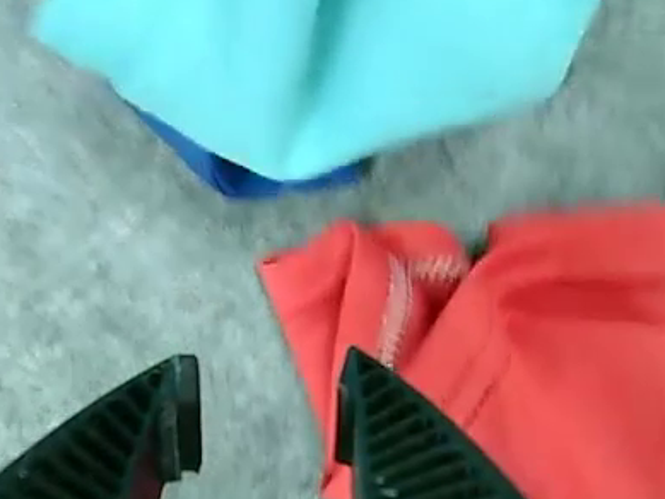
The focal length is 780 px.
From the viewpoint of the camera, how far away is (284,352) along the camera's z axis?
8.64 inches

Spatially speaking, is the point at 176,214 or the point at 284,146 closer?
the point at 284,146

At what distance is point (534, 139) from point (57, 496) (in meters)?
0.160

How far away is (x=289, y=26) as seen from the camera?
122 mm

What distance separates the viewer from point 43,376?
20.9 cm

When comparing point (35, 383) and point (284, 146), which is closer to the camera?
point (284, 146)

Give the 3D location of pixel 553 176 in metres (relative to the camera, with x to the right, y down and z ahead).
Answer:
(0.058, -0.019, 0.217)

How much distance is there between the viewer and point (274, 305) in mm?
214

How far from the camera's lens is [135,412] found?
0.112 metres

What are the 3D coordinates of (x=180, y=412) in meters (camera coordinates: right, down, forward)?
(-0.023, 0.025, 0.118)

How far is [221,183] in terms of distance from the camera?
0.588ft

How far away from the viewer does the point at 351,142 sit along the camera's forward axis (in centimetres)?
14.9

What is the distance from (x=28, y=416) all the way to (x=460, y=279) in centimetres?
12.6

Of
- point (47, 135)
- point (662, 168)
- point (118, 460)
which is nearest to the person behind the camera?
point (118, 460)

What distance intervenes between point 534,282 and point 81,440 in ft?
0.439

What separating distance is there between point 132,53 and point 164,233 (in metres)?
0.079

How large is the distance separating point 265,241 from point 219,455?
6.7cm

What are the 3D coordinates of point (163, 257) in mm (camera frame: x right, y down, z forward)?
(-45, 2, 204)

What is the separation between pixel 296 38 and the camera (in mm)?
124

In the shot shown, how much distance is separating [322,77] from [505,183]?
0.300 ft

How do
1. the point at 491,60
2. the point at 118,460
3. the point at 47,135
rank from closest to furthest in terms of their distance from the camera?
1. the point at 118,460
2. the point at 491,60
3. the point at 47,135

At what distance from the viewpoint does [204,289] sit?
0.209 metres

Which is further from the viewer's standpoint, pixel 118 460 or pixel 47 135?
pixel 47 135
